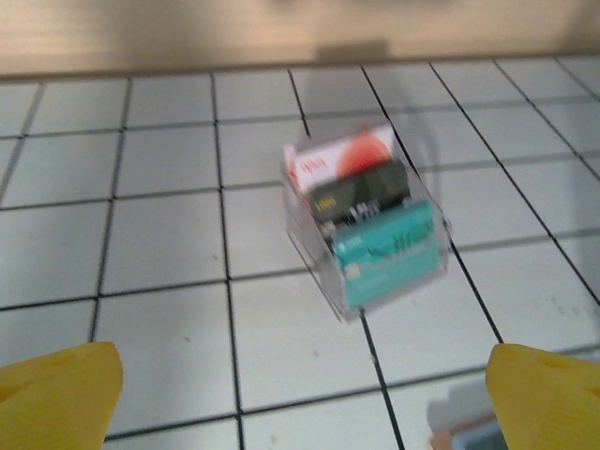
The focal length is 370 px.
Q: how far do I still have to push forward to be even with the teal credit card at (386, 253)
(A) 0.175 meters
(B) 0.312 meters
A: A
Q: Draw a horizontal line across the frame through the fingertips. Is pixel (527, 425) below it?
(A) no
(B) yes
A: B
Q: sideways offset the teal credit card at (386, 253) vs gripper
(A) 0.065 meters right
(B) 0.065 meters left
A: A
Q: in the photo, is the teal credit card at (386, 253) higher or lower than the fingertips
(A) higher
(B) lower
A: A
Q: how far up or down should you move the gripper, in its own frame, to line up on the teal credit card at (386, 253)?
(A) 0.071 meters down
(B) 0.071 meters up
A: A
